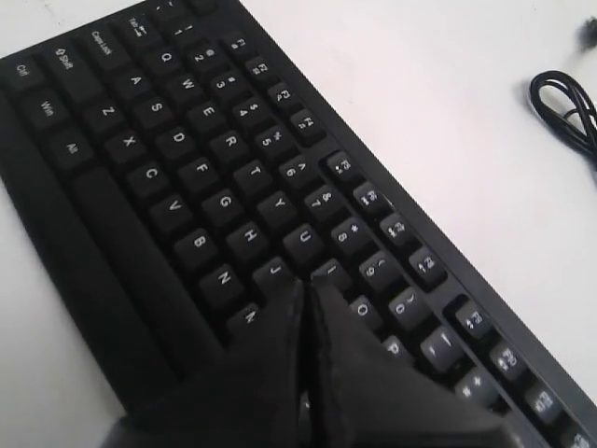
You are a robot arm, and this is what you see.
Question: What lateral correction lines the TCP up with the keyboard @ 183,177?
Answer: left 5.1 centimetres

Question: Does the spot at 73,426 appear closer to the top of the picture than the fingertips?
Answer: no

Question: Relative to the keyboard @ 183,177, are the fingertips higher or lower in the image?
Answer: lower

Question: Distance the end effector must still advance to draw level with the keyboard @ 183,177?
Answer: about 9.3 centimetres

